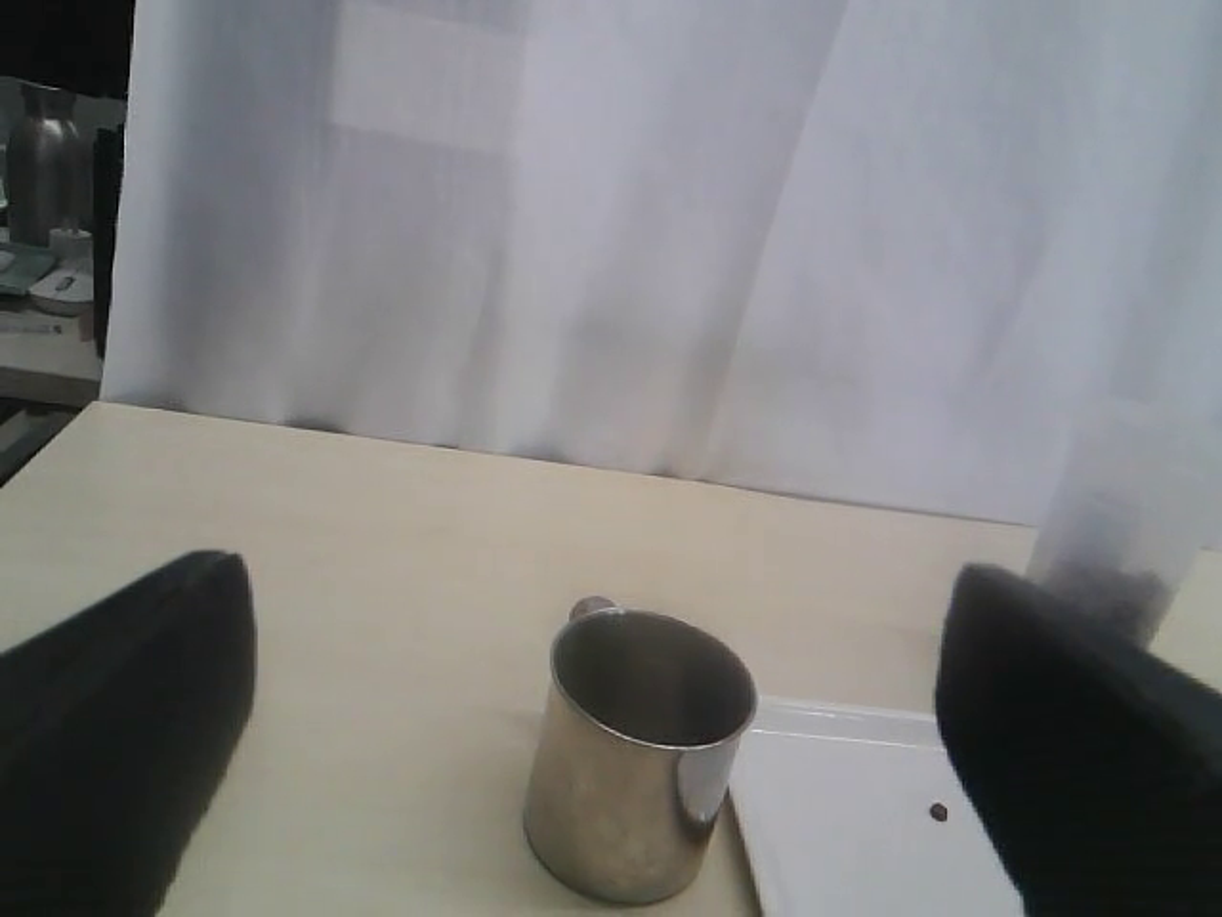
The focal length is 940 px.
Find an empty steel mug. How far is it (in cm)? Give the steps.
Position in the image: (640, 755)
Edge pixels: (541, 725), (726, 791)
Span in pixels = √((726 - 541)² + (791 - 725)²) = 196 px
Real span ≈ 7.4 cm
Depth = focal length · real span / span in pixels = 940 · 7.4 / 196 = 35.5 cm
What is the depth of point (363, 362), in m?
0.662
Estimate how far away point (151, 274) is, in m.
0.626
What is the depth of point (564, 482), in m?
0.686
